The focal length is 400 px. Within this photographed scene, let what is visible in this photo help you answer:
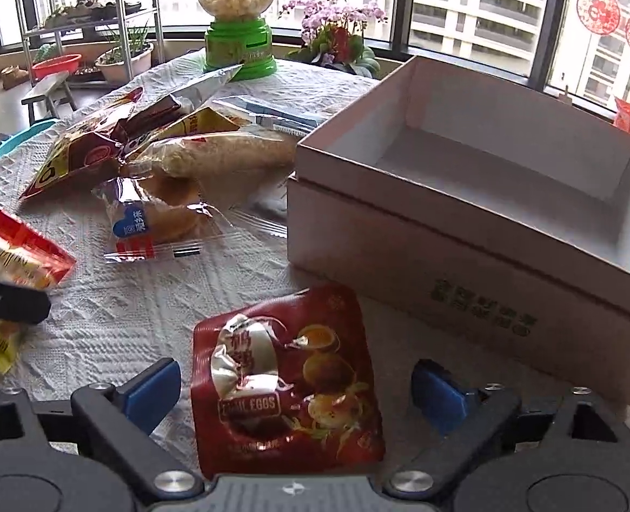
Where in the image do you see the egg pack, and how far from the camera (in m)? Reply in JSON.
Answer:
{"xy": [289, 384], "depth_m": 0.123}

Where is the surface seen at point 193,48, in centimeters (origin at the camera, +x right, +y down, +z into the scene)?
(-64.1, -113.3, 190.9)

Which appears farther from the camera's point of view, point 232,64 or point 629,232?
point 232,64

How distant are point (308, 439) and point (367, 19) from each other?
1651 millimetres

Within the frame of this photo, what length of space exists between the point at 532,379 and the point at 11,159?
420mm

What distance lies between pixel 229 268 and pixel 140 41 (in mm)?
2224

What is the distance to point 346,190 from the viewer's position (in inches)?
6.22

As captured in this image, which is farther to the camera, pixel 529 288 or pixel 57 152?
pixel 57 152

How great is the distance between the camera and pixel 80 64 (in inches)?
80.10

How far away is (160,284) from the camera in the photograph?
20.0cm

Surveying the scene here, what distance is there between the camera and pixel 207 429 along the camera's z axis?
0.115m

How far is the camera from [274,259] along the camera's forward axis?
217 millimetres

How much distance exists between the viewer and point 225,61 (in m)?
0.395

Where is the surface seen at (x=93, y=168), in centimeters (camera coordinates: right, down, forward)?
(-15.3, -6.2, 24.6)

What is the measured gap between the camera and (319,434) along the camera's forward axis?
115mm

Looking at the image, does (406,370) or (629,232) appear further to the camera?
(629,232)

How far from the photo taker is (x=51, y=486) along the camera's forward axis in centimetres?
4.5

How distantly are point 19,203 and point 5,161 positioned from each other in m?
0.083
